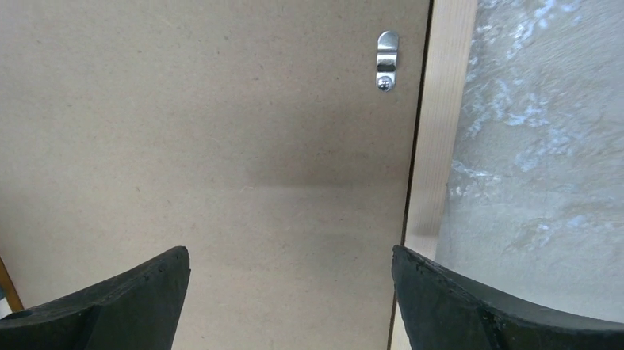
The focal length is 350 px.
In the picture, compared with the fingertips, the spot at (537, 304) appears lower.
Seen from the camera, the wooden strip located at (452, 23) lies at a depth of 14 cm.
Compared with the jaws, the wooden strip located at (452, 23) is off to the right.
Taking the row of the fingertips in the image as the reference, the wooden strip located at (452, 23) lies above it.
